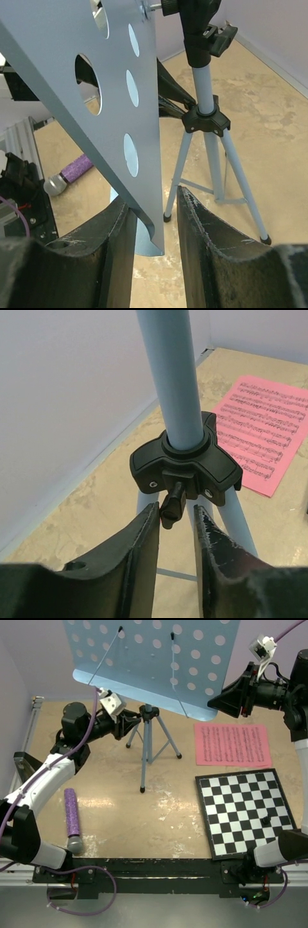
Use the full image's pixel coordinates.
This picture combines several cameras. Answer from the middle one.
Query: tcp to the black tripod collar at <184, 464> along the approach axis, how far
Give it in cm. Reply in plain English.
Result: The approach depth from the fingertips to the black tripod collar at <184, 464> is about 0.8 cm.
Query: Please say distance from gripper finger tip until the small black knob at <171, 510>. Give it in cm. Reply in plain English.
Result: Straight-line range from the fingertips to the small black knob at <171, 510>: 1.8 cm.
